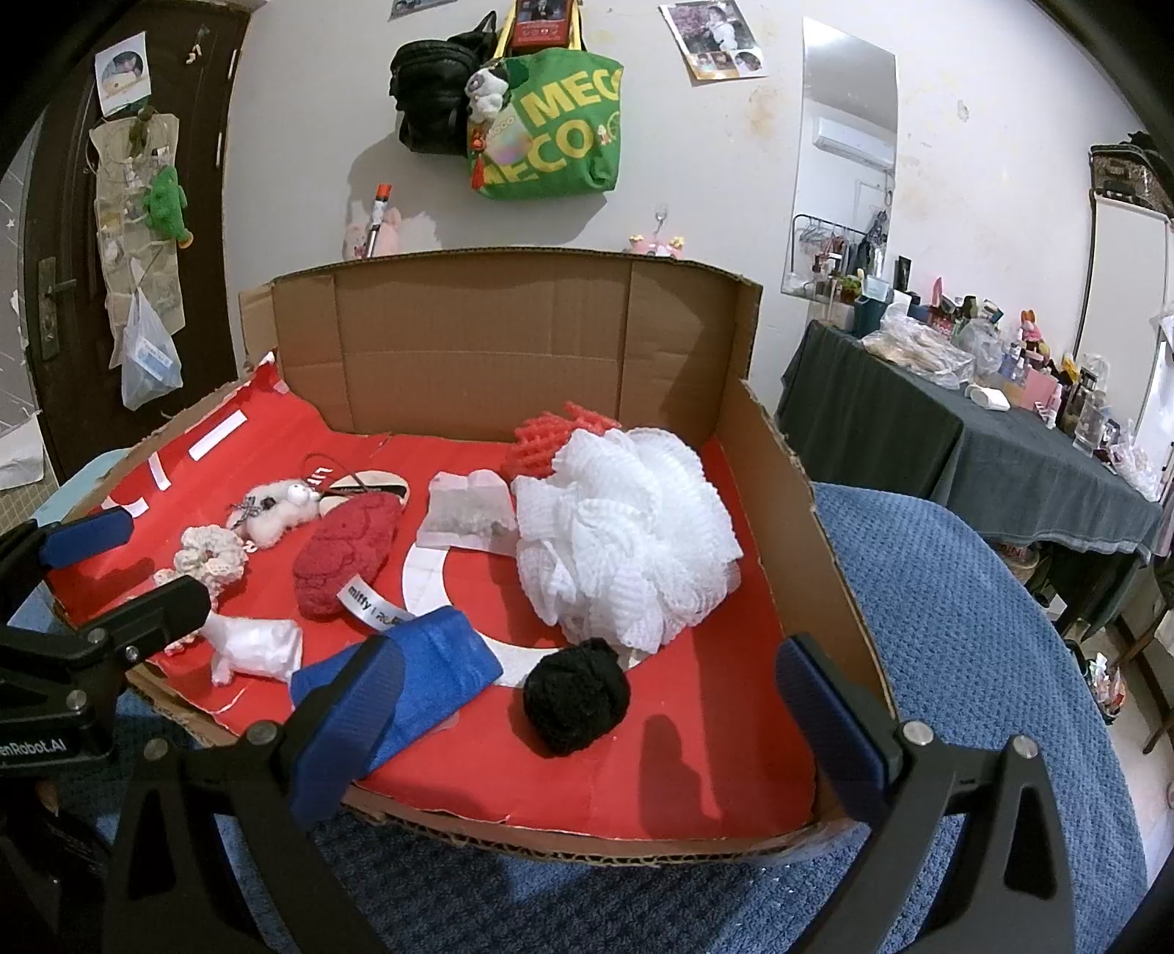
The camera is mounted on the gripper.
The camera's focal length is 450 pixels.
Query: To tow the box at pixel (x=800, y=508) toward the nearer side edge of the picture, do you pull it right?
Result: yes
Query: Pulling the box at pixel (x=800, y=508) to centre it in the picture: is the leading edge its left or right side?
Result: left
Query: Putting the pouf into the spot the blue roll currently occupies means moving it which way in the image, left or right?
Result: left
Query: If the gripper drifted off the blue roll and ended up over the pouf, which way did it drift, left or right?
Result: right
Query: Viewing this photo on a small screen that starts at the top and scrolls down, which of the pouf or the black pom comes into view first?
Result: the pouf
